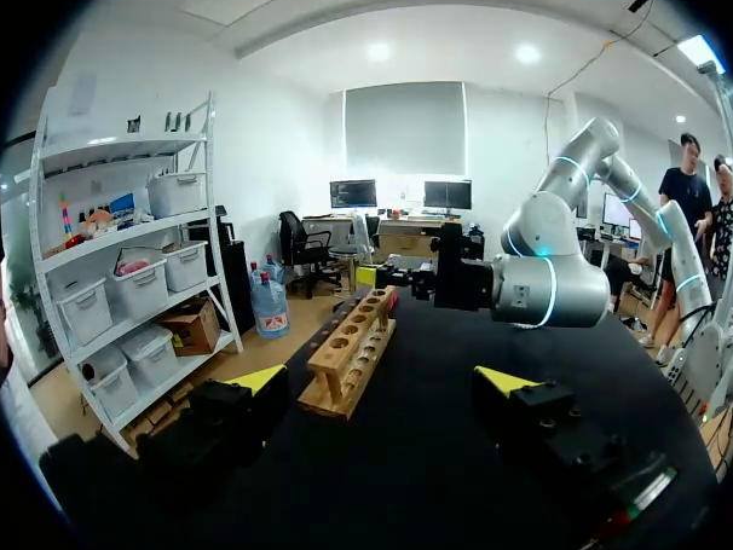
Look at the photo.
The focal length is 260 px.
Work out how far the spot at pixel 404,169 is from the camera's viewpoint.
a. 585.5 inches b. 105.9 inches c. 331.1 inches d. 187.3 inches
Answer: b. 105.9 inches
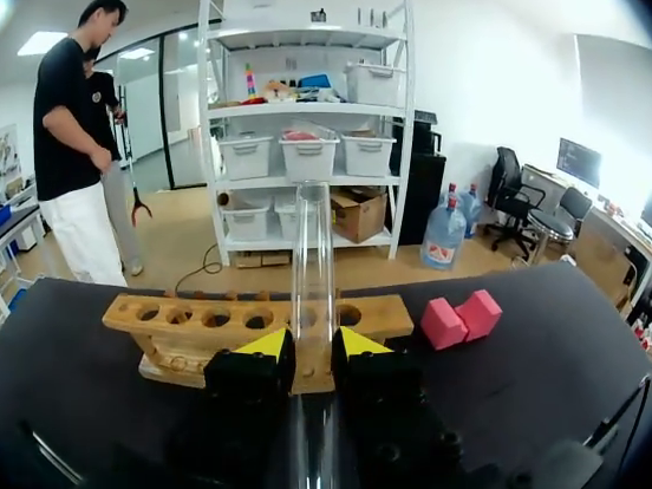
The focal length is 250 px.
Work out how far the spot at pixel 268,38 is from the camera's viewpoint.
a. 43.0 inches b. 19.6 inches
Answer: a. 43.0 inches
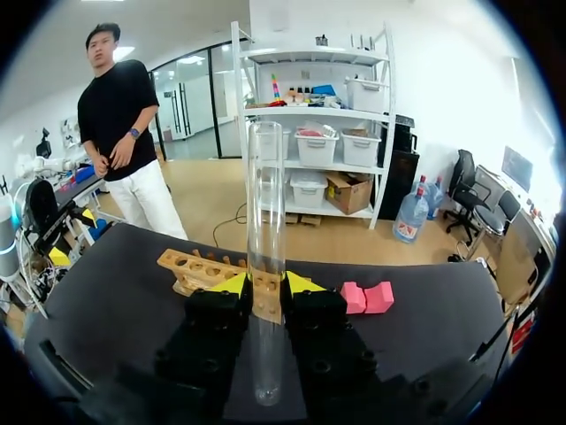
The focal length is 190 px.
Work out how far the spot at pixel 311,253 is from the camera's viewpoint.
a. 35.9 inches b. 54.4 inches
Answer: b. 54.4 inches
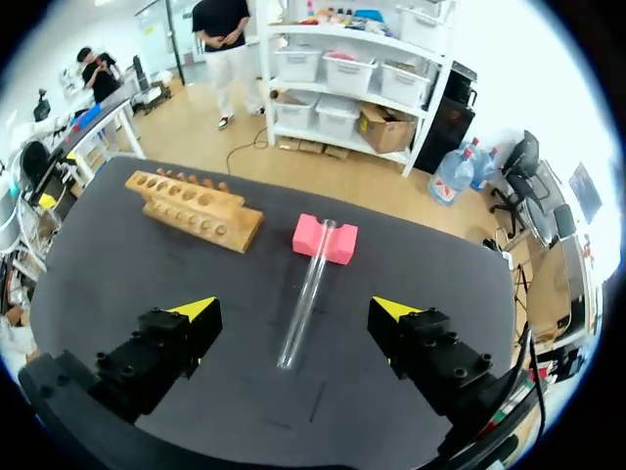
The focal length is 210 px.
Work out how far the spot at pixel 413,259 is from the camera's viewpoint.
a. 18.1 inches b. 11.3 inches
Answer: b. 11.3 inches
